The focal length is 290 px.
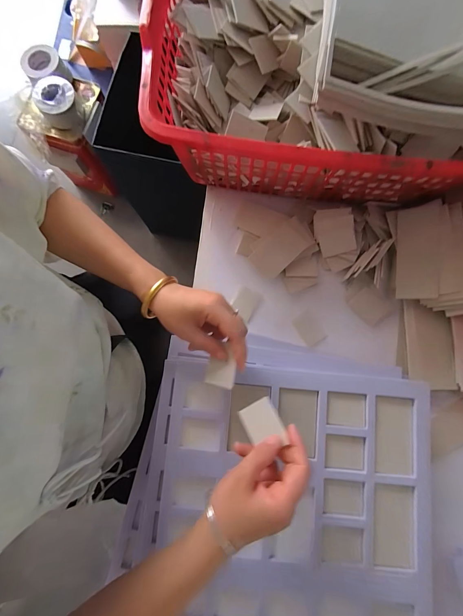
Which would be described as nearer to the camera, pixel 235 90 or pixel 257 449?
pixel 257 449

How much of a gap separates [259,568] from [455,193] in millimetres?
576

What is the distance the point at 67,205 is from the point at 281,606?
0.560 metres

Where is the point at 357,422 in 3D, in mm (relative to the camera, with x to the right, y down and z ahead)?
(171, 156, 390)

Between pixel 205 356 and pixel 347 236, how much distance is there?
290mm

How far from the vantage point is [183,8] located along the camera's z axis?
392 mm

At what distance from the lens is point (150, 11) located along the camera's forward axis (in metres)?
0.350

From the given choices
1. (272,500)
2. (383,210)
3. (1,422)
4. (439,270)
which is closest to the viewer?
(1,422)

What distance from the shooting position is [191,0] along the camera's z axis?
39.7cm

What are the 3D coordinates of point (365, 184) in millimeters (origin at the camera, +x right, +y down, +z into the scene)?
(191, -177, 410)

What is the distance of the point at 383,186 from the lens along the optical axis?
41.1 cm

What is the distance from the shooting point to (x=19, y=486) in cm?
21.1

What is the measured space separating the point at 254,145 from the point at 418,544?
544 millimetres

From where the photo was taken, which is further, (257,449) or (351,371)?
(351,371)

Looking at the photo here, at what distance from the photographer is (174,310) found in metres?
0.331

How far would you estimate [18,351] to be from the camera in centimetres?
21.9

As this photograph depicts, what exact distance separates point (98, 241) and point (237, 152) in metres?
0.199

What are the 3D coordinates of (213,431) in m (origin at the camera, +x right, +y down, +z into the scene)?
(-0.025, 0.168, 0.392)

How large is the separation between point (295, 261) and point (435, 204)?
0.708 ft

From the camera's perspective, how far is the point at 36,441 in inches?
8.98

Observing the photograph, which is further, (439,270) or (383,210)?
(383,210)

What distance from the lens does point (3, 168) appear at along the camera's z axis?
0.281m

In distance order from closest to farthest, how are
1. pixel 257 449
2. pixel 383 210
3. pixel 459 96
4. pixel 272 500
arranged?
pixel 272 500, pixel 257 449, pixel 459 96, pixel 383 210
